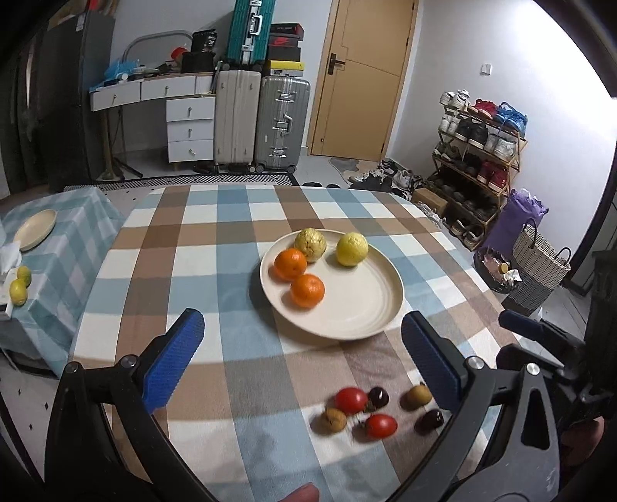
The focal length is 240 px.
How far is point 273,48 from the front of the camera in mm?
1279

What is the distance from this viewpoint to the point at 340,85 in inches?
74.67

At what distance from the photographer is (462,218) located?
1.447 m

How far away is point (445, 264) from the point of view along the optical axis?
412mm

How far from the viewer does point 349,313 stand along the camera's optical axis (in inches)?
11.44

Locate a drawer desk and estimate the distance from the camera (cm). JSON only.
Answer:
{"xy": [189, 124], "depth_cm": 136.3}

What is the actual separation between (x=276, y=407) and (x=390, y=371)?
135mm

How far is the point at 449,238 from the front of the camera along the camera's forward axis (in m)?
1.448

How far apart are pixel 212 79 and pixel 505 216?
82.12 inches

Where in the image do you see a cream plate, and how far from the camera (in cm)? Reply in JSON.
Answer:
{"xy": [359, 309], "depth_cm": 29.8}

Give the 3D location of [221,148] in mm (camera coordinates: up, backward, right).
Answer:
(670, -1553, -584)

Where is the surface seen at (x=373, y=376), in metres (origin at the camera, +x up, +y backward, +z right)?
(-0.150, -0.226, 0.080)

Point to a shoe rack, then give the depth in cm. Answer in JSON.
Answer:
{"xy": [478, 162], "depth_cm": 124.4}

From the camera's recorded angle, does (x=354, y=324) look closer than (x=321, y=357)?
No

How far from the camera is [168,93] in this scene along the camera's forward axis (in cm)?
116.6

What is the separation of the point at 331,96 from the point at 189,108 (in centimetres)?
133.4

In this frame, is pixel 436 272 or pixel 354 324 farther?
pixel 436 272

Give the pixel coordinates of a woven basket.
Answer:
(540,267)

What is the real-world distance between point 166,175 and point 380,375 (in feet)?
6.007

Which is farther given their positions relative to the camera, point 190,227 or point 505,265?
point 505,265

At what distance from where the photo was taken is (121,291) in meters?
0.248
